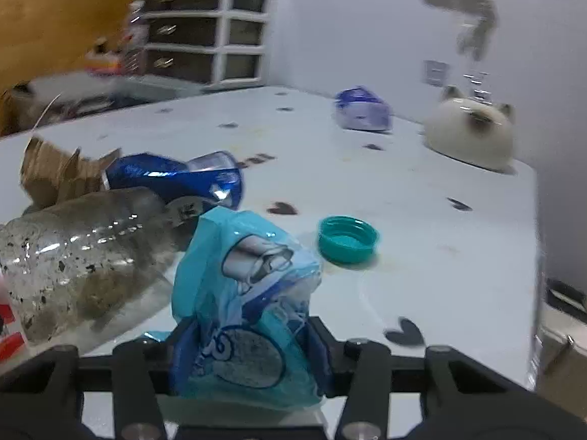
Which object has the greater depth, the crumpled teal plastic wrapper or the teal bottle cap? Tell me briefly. I'd go with the teal bottle cap.
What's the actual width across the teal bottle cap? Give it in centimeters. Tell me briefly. It measures about 5.0 cm.
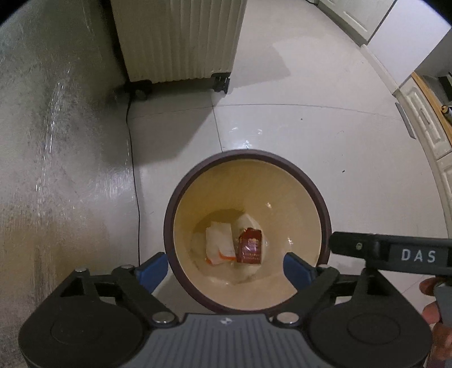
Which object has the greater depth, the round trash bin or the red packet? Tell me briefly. I'd go with the red packet.
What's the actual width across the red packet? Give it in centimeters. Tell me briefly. It measures about 6.1 cm.
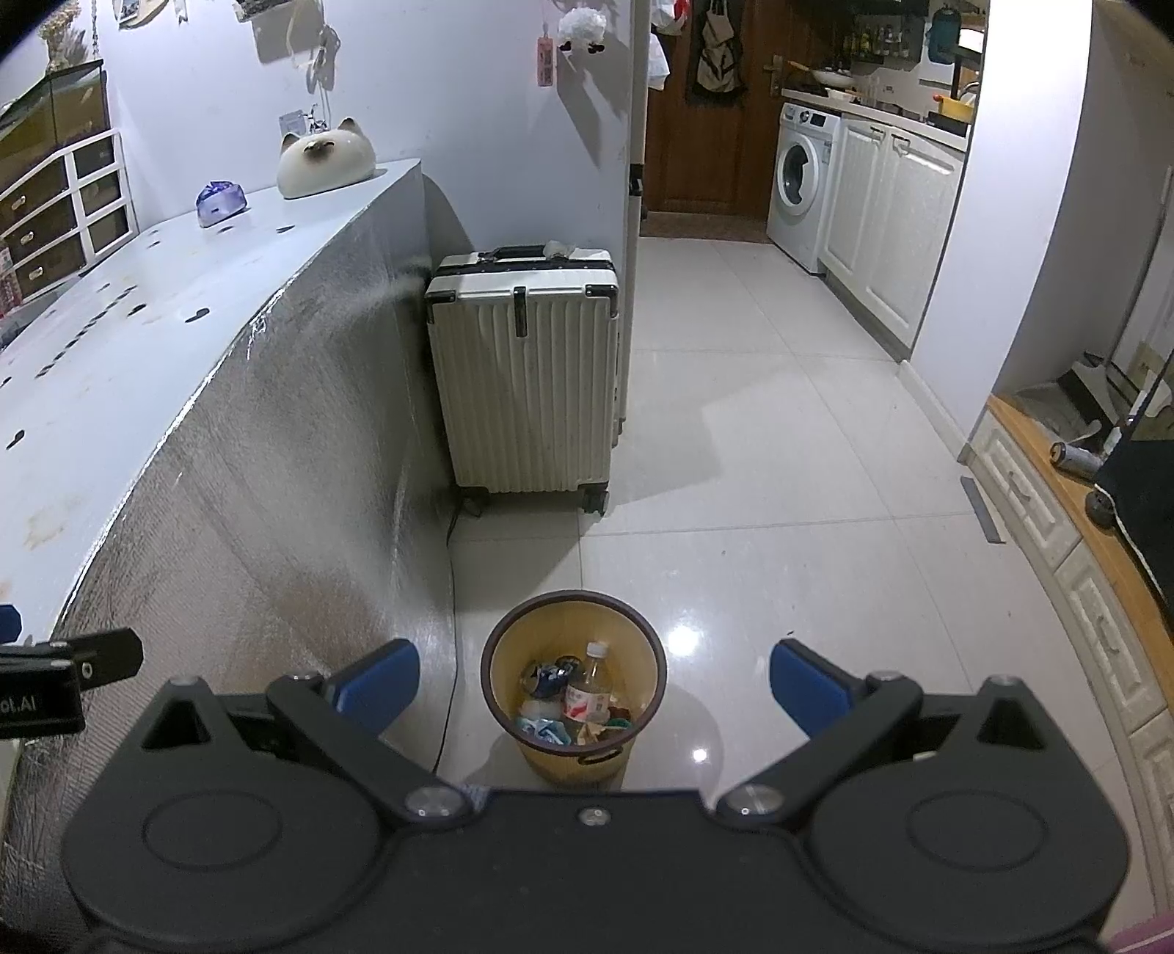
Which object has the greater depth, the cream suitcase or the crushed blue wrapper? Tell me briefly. I'd go with the cream suitcase.
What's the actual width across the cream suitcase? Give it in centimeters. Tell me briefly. It measures about 34.8 cm.
